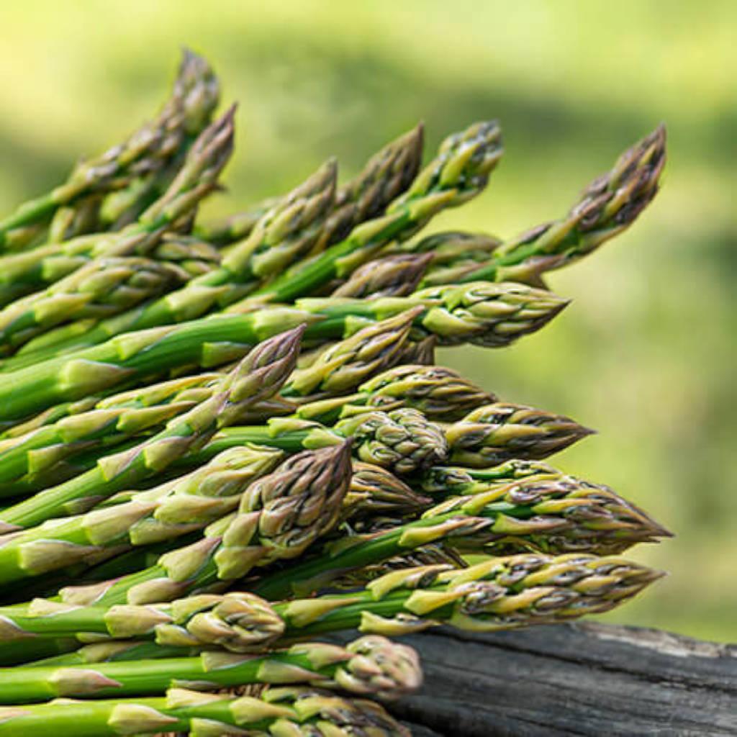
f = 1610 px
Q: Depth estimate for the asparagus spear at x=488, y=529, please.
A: Roughly 39.2 centimeters.
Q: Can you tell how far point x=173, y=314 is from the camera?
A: It's about 46.3 centimeters away.
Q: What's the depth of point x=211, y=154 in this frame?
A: 51.6 centimeters, roughly.
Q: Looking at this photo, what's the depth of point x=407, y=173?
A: The depth is 49.8 centimeters.
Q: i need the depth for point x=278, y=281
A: 47.4 centimeters or so.
